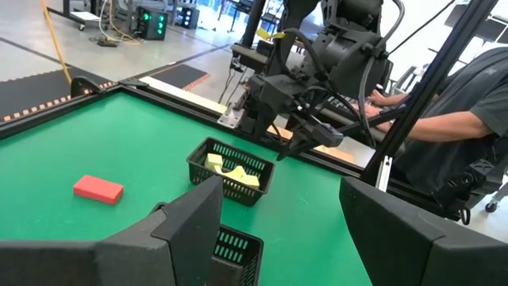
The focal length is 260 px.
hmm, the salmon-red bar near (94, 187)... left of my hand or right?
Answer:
Left.
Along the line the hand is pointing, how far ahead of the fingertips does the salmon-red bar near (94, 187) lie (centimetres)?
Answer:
25.5 cm.
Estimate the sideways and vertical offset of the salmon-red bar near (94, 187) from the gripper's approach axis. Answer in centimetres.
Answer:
Left by 26.4 cm, then down by 14.3 cm.
